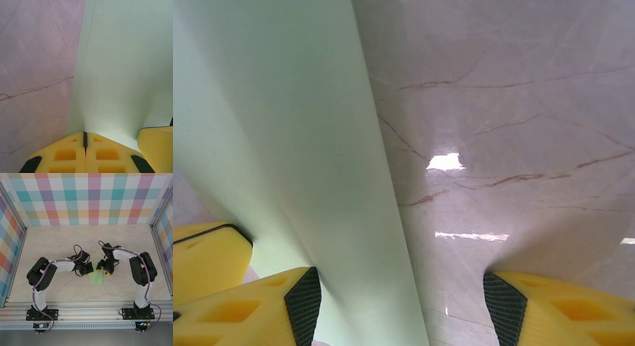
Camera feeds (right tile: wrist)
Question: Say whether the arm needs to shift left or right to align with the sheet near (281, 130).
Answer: Left, no doubt.

